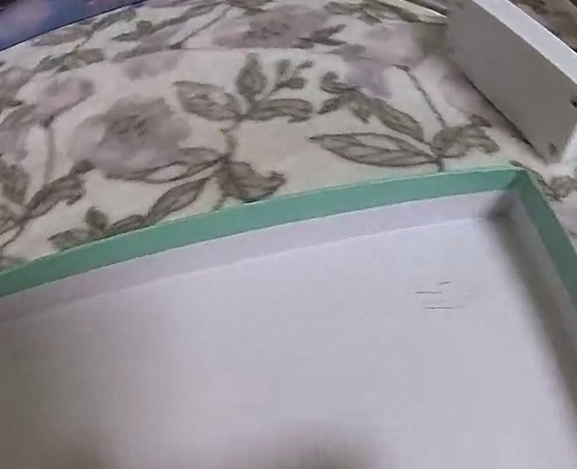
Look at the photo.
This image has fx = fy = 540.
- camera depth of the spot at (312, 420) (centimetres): 18.0
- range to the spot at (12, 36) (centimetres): 38.0
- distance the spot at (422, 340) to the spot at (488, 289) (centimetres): 3.8
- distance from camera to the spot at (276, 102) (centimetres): 29.1
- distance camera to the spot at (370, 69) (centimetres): 30.4
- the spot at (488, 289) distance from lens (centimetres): 20.7
